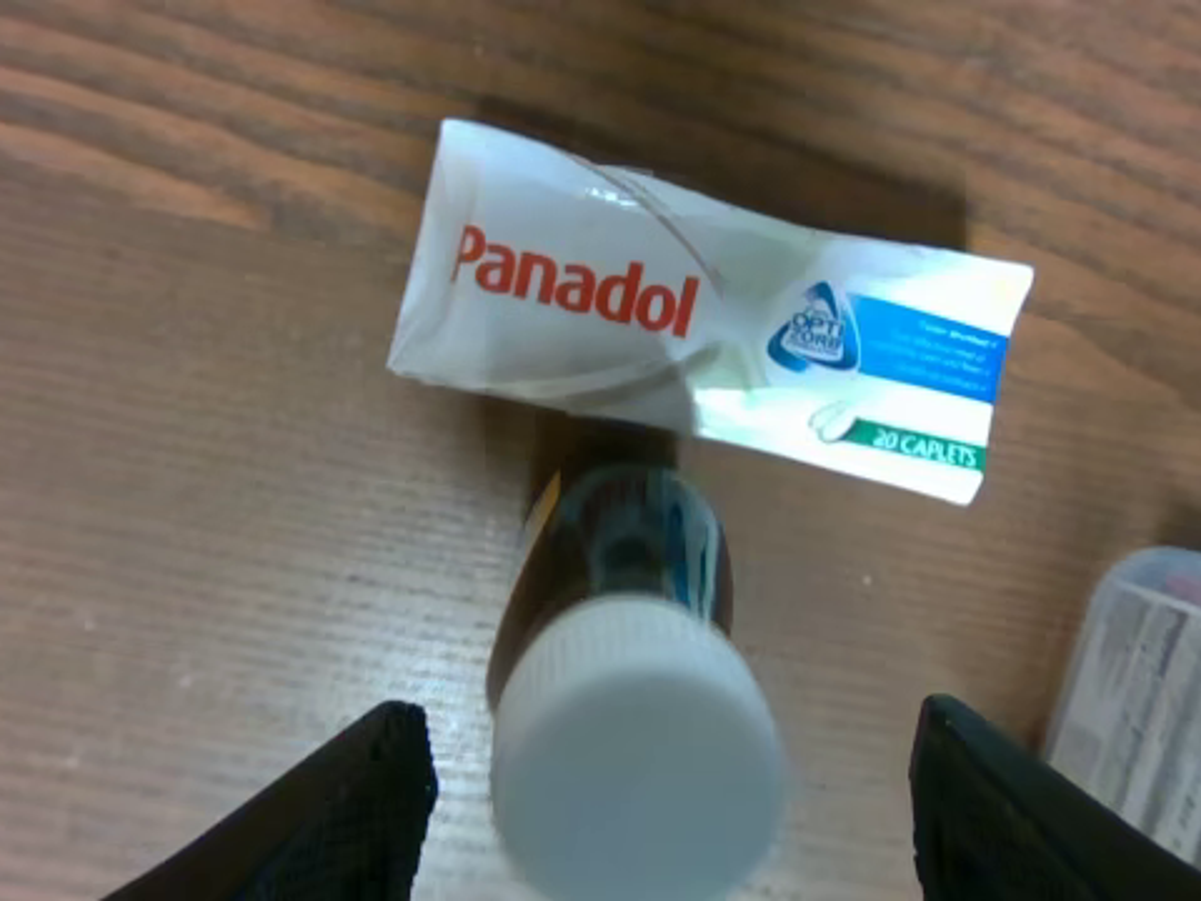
Prompt: Is the Panadol box near <706, 326> too wide for a parallel gripper with a 88 mm stroke? (yes/no)
Response: No

Prompt: To reach where the Panadol box near <706, 326> sits, must the white cap near <634, 737> move closer to the camera or farther from the camera?
Response: Farther

Prompt: To bring the white cap near <634, 737> over to the Panadol box near <706, 326>, does the robot need to move it down or up in the image?
Response: Up

